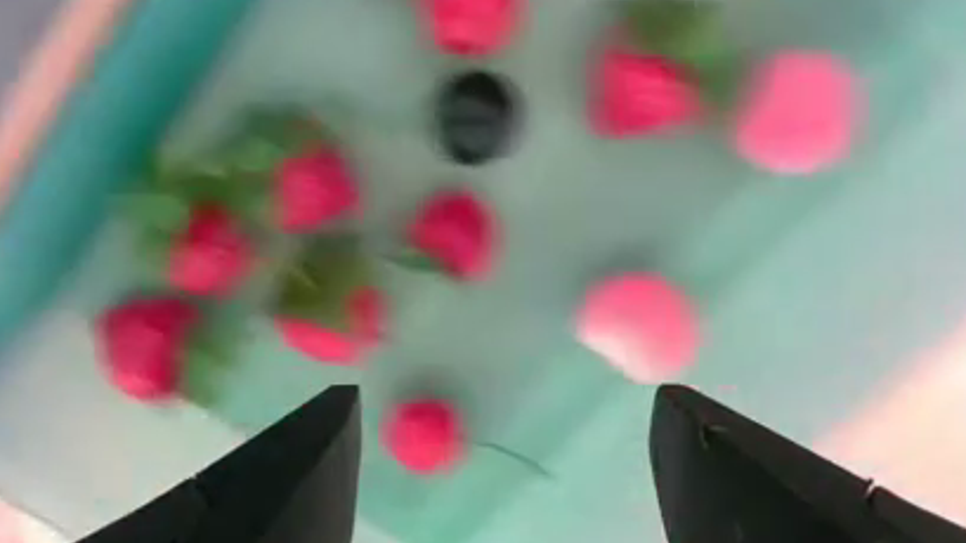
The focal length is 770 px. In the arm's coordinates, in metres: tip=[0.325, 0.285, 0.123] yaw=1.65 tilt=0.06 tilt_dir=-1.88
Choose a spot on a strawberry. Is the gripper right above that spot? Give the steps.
Strawberry: pixel (452, 232)
Where the gripper would land: (498, 214)
Offset right in the picture ≈ -0.014 m
Offset up in the picture ≈ -0.004 m
Picture right, in the arm's axes = (cos(yaw), sin(yaw)) = (cos(1.65), sin(1.65)) = (-0.079, 0.997)
Picture up, in the arm's axes = (-sin(yaw), cos(yaw)) = (-0.997, -0.079)
Move = offset right × picture right + offset up × picture up = -0.014 × (-0.079, 0.997) + (-0.004) × (-0.997, -0.079) = (0.005, -0.014) m
Goal = tip + move = (0.325, 0.285) + (0.005, -0.014) = (0.330, 0.271) m
Distance to move = √(0.005² + (-0.014)²) = 0.015 m
Lined up (within 0.02 m)? 0.015 < 0.02, so yes
